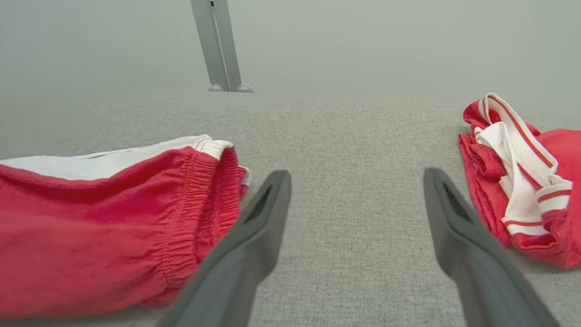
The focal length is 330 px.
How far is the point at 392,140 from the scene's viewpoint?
0.329 meters

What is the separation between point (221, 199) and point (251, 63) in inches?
23.89

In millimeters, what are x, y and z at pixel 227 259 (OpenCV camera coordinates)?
(-14, 22, 79)

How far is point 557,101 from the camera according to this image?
71.2 cm

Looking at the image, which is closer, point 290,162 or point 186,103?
point 290,162

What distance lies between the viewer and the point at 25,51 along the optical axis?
0.847m

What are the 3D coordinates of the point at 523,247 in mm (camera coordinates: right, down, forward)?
(147, 54, 192)

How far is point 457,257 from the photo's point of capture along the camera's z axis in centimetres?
7.5

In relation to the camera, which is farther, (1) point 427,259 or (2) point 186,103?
(2) point 186,103

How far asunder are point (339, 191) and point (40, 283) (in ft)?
0.637

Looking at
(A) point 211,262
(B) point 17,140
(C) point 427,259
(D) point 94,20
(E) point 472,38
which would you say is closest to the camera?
(A) point 211,262

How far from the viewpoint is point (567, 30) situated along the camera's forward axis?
621 mm

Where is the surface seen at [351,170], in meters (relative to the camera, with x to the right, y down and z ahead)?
(0.054, 0.006, 0.293)

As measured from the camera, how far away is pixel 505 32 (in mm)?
646

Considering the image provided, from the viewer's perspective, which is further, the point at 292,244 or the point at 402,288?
the point at 292,244

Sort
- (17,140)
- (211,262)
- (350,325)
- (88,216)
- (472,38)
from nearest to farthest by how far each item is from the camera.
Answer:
(211,262) → (350,325) → (88,216) → (17,140) → (472,38)

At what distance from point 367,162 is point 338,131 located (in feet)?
0.201

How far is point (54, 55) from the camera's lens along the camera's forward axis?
2.762 feet

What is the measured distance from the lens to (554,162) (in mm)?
215

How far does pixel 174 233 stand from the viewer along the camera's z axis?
8.14 inches

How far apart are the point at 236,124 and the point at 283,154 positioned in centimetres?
8.3

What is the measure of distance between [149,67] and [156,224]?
708 mm

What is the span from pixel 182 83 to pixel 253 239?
812 millimetres
